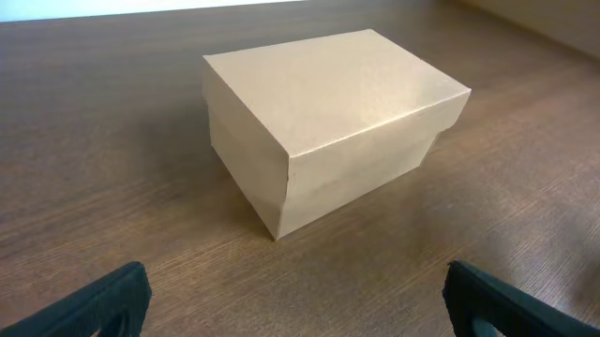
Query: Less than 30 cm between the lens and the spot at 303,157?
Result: yes
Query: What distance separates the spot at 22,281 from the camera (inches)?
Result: approx. 8.1 in
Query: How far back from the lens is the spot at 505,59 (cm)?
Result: approx. 60.8 cm
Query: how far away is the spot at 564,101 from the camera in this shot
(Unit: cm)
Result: approx. 51.5 cm
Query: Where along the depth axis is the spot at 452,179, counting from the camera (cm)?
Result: approx. 34.0 cm
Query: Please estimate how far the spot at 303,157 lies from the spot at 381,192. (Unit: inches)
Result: approx. 5.9 in
